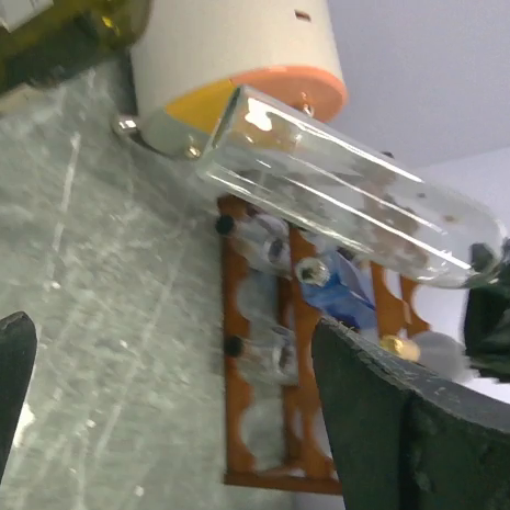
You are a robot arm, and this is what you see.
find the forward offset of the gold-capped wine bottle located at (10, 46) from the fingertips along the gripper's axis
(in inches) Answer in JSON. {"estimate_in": 8.3}
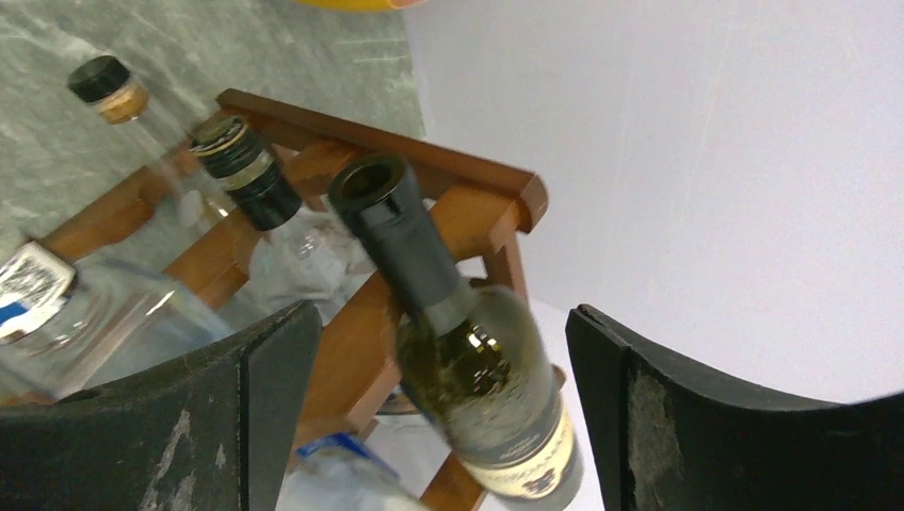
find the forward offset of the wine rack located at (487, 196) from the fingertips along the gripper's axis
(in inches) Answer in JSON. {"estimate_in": 3.2}
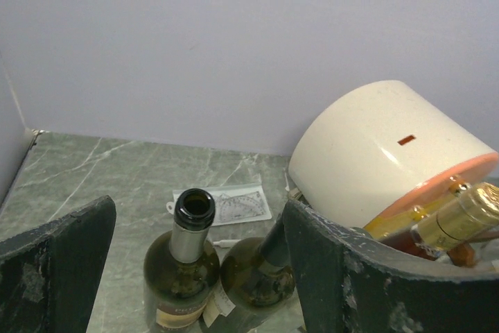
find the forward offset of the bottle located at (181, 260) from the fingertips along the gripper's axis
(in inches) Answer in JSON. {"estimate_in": 0.7}
